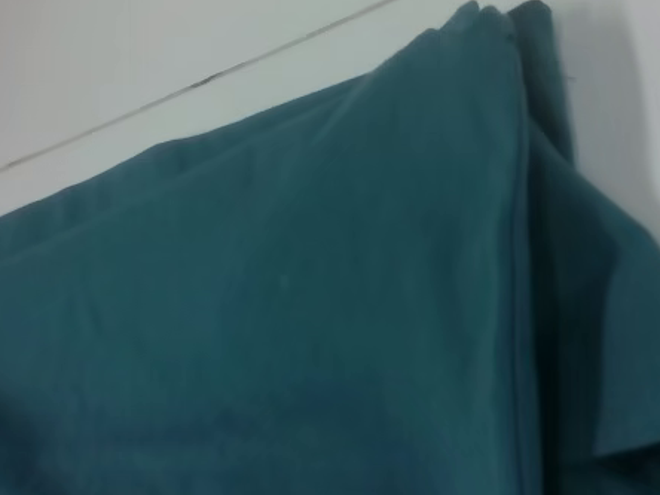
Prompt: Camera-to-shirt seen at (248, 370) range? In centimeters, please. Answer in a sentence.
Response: The estimated depth of the shirt seen at (248, 370) from the camera is 28.5 cm.

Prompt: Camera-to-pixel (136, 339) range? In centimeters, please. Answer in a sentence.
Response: The estimated depth of pixel (136, 339) from the camera is 31.8 cm.

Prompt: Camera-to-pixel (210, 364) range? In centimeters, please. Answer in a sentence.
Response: The estimated depth of pixel (210, 364) from the camera is 29.5 cm.

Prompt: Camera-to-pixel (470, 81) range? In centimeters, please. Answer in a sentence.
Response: The estimated depth of pixel (470, 81) from the camera is 28.0 cm.

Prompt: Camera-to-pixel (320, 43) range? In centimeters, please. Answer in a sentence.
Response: The estimated depth of pixel (320, 43) from the camera is 35.0 cm.

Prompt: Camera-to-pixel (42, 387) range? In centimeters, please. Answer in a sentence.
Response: The estimated depth of pixel (42, 387) from the camera is 33.1 cm.

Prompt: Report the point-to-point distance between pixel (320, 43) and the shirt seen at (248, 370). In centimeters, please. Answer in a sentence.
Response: Going straight from pixel (320, 43) to the shirt seen at (248, 370) covers 13.7 cm.

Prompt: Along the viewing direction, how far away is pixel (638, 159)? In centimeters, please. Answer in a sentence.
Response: The camera is separated from pixel (638, 159) by 25.5 cm.

